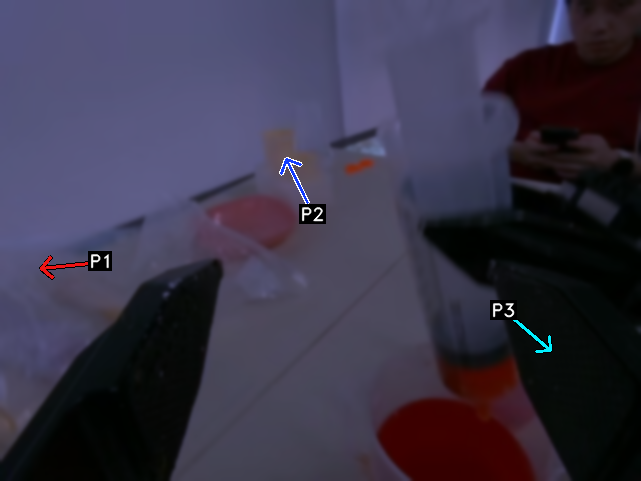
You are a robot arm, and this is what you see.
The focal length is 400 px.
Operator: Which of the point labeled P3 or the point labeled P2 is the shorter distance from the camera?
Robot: The point labeled P3.
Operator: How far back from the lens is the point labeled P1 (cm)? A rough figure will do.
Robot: Around 40cm.
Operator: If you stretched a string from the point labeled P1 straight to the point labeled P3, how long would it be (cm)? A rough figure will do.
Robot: Around 46cm.
